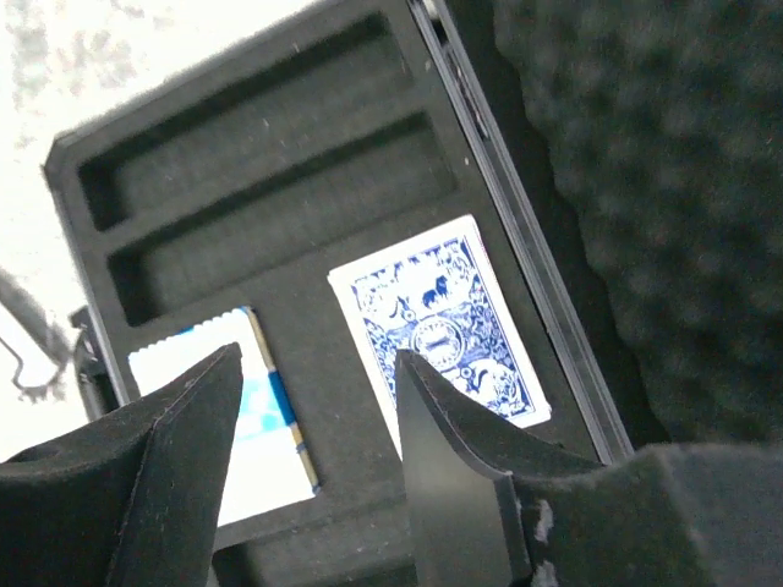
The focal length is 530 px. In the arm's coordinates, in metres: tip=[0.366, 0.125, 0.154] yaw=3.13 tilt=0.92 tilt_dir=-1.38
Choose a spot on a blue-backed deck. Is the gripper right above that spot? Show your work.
Blue-backed deck: pixel (438, 322)
Spot straight below the gripper: (371, 338)
Gap right in the image ≈ 0.028 m
Gap up in the image ≈ 0.007 m
Image right, in the arm's axes = (cos(yaw), sin(yaw)) = (cos(3.13), sin(3.13)) = (-1.000, 0.012)
Image up, in the arm's axes = (-sin(yaw), cos(yaw)) = (-0.012, -1.000)
Move = gap right * image right + gap up * image up = 0.028 * (-1.000, 0.012) + 0.007 * (-0.012, -1.000) = (-0.028, -0.007) m
New position = tip + move = (0.366, 0.125) + (-0.028, -0.007) = (0.338, 0.118) m
Length of the move = sqrt((-0.028)^2 + (-0.007)^2) = 0.029 m
Lined up (within 0.02 m)? 0.029 >= 0.02, so no
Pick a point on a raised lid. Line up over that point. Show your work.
Raised lid: pixel (688, 184)
Spot straight below the gripper: (371, 338)
Gap right in the image ≈ 0.116 m
Gap up in the image ≈ 0.058 m
Image right, in the arm's axes = (cos(yaw), sin(yaw)) = (cos(3.13), sin(3.13)) = (-1.000, 0.012)
Image up, in the arm's axes = (-sin(yaw), cos(yaw)) = (-0.012, -1.000)
Move = gap right * image right + gap up * image up = 0.116 * (-1.000, 0.012) + 0.058 * (-0.012, -1.000) = (-0.117, -0.057) m
New position = tip + move = (0.366, 0.125) + (-0.117, -0.057) = (0.249, 0.068) m
Length of the move = sqrt((-0.117)^2 + (-0.057)^2) = 0.130 m
Lined up before moving (within 0.02 m)? 0.130 >= 0.02, so no
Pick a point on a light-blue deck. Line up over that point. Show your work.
Light-blue deck: pixel (279, 416)
Spot straight below the gripper: (371, 338)
Gap right in the image ≈ -0.042 m
Gap up in the image ≈ -0.035 m
Image right, in the arm's axes = (cos(yaw), sin(yaw)) = (cos(3.13), sin(3.13)) = (-1.000, 0.012)
Image up, in the arm's axes = (-sin(yaw), cos(yaw)) = (-0.012, -1.000)
Move = gap right * image right + gap up * image up = -0.042 * (-1.000, 0.012) + (-0.035) * (-0.012, -1.000) = (0.042, 0.034) m
New position = tip + move = (0.366, 0.125) + (0.042, 0.034) = (0.408, 0.159) m
Length of the move = sqrt(0.042^2 + 0.034^2) = 0.054 m
Lined up before moving (within 0.02 m)? 0.054 >= 0.02, so no
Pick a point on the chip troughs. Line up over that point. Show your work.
Chip troughs: pixel (273, 184)
Spot straight below the gripper: (371, 338)
Gap right in the image ≈ -0.052 m
Gap up in the image ≈ 0.073 m
Image right, in the arm's axes = (cos(yaw), sin(yaw)) = (cos(3.13), sin(3.13)) = (-1.000, 0.012)
Image up, in the arm's axes = (-sin(yaw), cos(yaw)) = (-0.012, -1.000)
Move = gap right * image right + gap up * image up = -0.052 * (-1.000, 0.012) + 0.073 * (-0.012, -1.000) = (0.051, -0.074) m
New position = tip + move = (0.366, 0.125) + (0.051, -0.074) = (0.417, 0.051) m
Length of the move = sqrt(0.051^2 + (-0.074)^2) = 0.090 m
Lined up before moving (within 0.02 m)? 0.090 >= 0.02, so no
